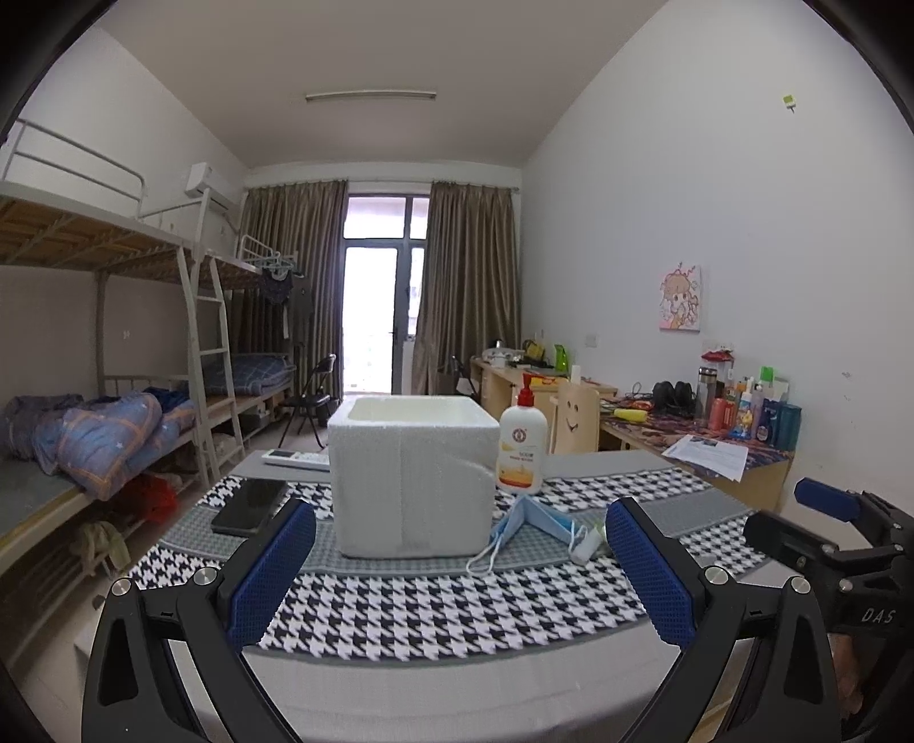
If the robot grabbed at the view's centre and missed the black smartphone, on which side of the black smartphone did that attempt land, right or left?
right
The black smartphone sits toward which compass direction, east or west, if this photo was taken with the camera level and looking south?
east
